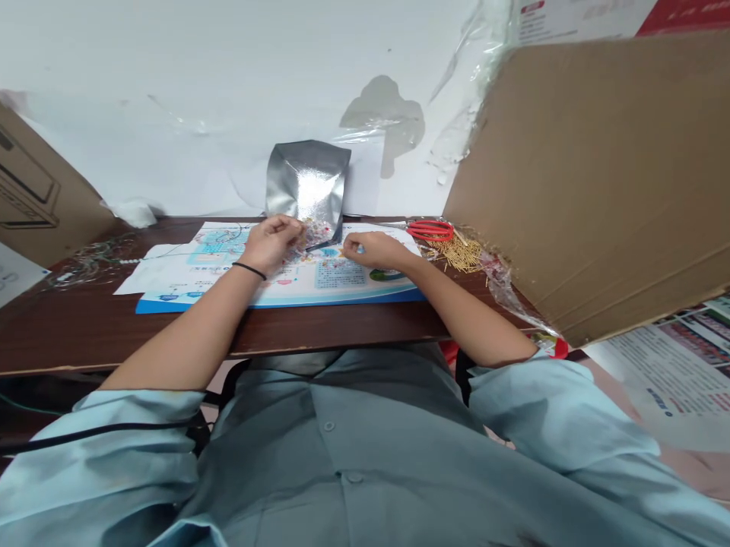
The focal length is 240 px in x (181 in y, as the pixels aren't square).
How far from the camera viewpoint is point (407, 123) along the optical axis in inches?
16.42

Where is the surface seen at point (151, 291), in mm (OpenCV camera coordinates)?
(-300, 34, 356)

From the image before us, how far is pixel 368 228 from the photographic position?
0.535 meters

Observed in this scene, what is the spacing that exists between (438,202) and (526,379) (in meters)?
0.491

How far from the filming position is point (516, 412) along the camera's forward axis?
8.50 inches

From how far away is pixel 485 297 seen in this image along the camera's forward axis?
37.9cm

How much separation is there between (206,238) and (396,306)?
1.283 feet

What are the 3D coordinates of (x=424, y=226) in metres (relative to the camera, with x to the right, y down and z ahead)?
(0.133, -0.139, 0.532)

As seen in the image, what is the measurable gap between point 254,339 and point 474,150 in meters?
0.542

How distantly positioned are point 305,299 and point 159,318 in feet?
0.642

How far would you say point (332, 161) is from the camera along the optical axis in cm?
44.7

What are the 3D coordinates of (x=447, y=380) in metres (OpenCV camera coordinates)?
(0.140, 0.240, 0.401)

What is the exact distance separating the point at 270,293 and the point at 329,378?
20.3 centimetres

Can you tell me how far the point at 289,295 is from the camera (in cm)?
36.5

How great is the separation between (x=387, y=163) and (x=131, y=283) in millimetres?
501

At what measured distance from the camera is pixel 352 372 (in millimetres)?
403

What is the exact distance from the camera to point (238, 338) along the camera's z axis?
12.34 inches

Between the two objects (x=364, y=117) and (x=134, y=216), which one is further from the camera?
(x=134, y=216)

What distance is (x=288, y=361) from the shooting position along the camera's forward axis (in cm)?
43.4
